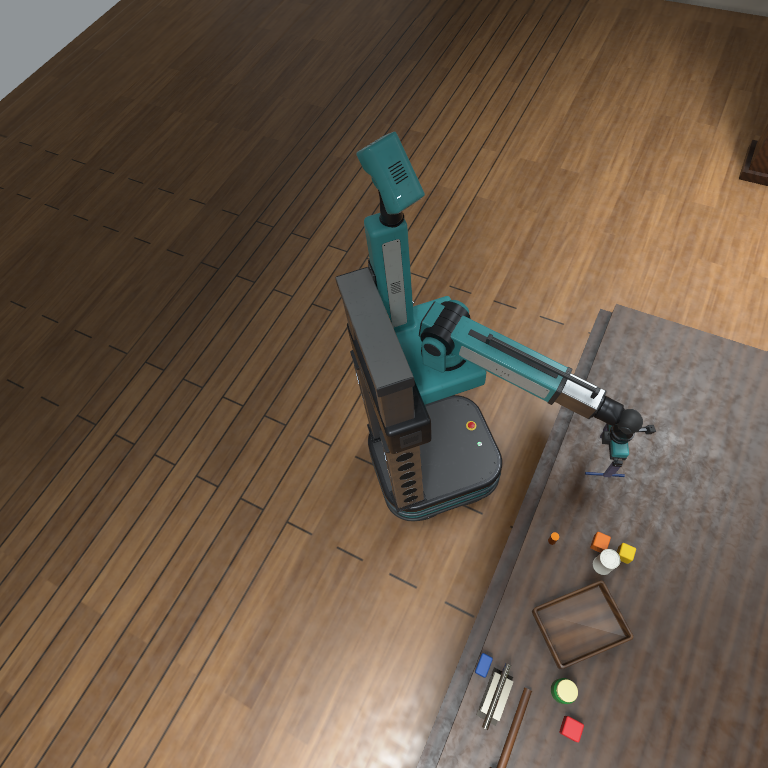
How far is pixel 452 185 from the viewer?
150.55 inches

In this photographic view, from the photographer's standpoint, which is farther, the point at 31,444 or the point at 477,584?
the point at 31,444

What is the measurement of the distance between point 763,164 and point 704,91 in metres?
0.912

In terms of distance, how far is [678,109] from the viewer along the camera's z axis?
157.28 inches

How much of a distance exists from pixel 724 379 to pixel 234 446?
227.3 cm

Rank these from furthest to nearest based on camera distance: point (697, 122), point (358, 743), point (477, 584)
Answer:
point (697, 122), point (477, 584), point (358, 743)

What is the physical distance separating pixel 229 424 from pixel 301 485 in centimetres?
55.1

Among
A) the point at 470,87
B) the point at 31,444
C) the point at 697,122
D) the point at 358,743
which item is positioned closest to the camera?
the point at 358,743

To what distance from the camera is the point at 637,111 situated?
4021 millimetres

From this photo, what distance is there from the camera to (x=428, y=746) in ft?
5.561

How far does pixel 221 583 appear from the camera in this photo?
2686mm

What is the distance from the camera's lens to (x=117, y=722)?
2.441 meters

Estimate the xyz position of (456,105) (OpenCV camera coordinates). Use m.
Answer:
(0.536, -2.058, 4.221)

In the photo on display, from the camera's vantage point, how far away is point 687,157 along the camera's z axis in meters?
3.763

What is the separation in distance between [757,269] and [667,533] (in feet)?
7.191

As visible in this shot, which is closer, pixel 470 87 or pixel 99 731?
pixel 99 731

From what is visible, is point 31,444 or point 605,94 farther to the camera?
point 605,94

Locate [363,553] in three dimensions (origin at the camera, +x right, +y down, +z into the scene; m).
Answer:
(-0.097, 0.800, 2.697)

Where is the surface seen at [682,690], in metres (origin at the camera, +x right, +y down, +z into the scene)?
(0.866, 0.889, 1.657)

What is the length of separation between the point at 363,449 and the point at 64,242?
2.607 meters

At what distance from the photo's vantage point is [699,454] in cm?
199.2

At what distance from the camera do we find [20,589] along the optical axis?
2.754m

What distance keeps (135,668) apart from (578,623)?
1.946 meters
